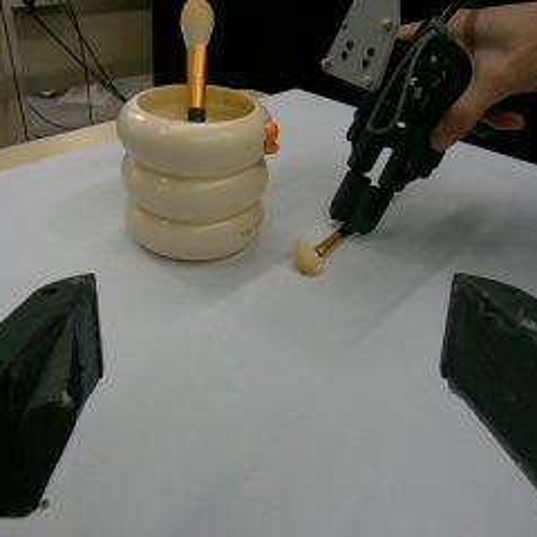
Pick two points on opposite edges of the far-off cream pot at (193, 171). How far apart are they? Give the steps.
Actual size: about 9.7 cm
Edges: (121, 173), (267, 173)
Size in pixels = 267 - 121 = 146 px
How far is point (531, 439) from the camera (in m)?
0.07
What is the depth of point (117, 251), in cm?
35.1
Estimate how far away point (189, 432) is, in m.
0.23
